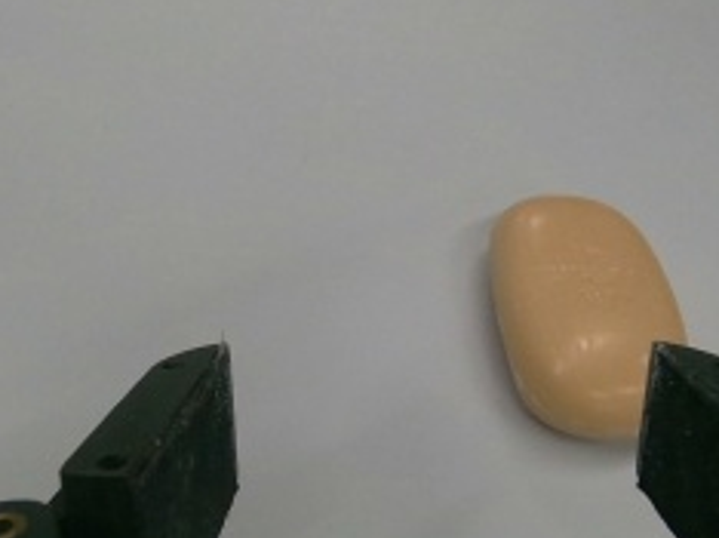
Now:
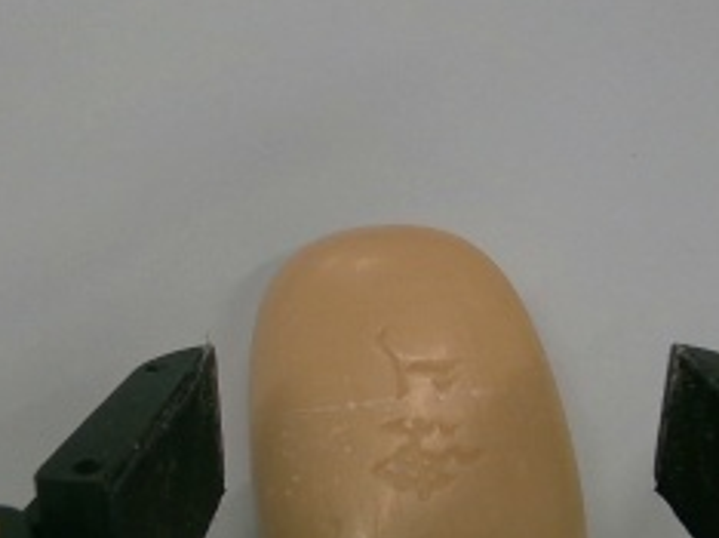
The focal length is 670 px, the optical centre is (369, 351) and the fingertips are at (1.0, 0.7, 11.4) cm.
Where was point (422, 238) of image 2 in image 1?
[592, 205]
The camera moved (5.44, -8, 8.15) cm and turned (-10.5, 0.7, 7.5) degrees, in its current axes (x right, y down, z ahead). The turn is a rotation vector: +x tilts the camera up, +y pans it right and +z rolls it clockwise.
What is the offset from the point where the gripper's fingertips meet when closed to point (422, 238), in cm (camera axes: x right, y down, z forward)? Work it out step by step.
Match in image 1: (592, 205)
Lens distortion: small
With the camera's turn undone = (592, 205) rotated by (10.5, -0.7, -7.5) degrees = (566, 41)
Shift in y = 41 - 238 = -197 px
Pixels from centre = 41 - 351 = -310 px
Depth = (focal length * move down - pixels from centre * move ahead) / shift = (670 * (-8) - (-310) * 8.15) / (-197) = (-5360 - (-2526.5)) / (-197) = -2833.5 / (-197) = 14.4 cm
Right of the camera = (x - centre x) * depth / focal length = (422 - 369) * 14.4 / 670 = 1.1 cm
Down from the camera = (y - centre y) * depth / focal length = (238 - 351) * 14.4 / 670 = -2.4 cm
From the fingertips = (right, down, depth) - fingertips = (1.1, -2.4, 14.4) - (1.0, 0.7, 11.4) = (0.1, -3.1, 3.0) cm
Is that point where the fingertips would close? no
